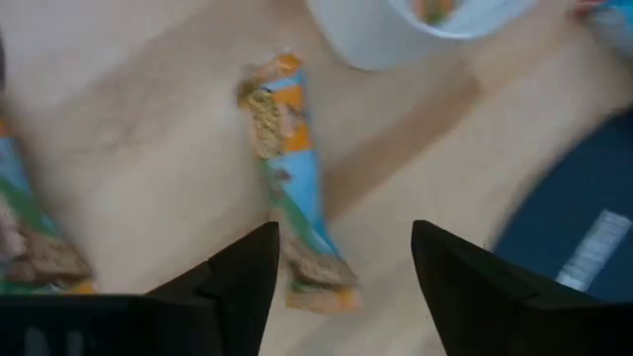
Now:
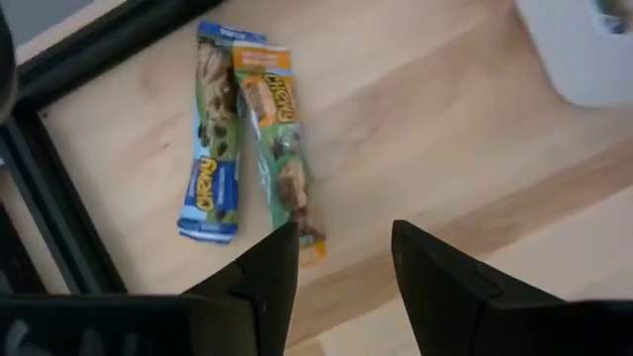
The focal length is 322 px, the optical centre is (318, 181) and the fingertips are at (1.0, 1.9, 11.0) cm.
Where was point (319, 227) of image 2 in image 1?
[76, 264]
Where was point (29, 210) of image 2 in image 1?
out of view
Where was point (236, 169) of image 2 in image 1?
out of view
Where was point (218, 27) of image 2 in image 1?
out of view
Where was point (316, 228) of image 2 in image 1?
[65, 270]
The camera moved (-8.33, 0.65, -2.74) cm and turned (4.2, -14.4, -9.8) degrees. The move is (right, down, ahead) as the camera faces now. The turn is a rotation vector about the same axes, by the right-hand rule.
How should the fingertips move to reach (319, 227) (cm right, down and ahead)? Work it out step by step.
Same point in image 1: (76, 264)
Lens distortion: small
Without the rotation = (76, 264) rotated by (-4.2, 14.4, 9.8) degrees = (171, 245)
Disparity in x = 171 − 319 = -148 px
Pixels from centre = 171 − 318 = -147 px
Depth = (focal length × move right − pixels from centre × move ahead) / disparity = (322 × (-8.33) − (-147) × (-2.74)) / (-148) = (-2682.26 − 402.78) / (-148) = -3085.04 / (-148) = 20.8 cm
Right of the camera = (x − centre x) × depth / focal length = (319 − 318) × 20.8 / 322 = 0.1 cm
Down from the camera = (y − centre y) × depth / focal length = (227 − 181) × 20.8 / 322 = 3.0 cm
Offset = (right, down, depth) − fingertips = (0.1, 3.0, 20.8) − (1.0, 1.9, 11.0) = (-0.9, 1.1, 9.8) cm
Between the fingers? no
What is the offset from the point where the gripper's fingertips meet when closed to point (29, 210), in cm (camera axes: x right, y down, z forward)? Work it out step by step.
Same point in image 1: out of view, so can't triangulate
Depth by eye ≈ 20.9 cm
Right of the camera ≈ -19.1 cm
Down from the camera ≈ 1.9 cm
Offset = (right, down, depth) − fingertips = (-19.1, 1.9, 20.9) − (1.0, 1.9, 11.0) = (-20.1, 0.0, 9.9) cm
Between the fingers? no
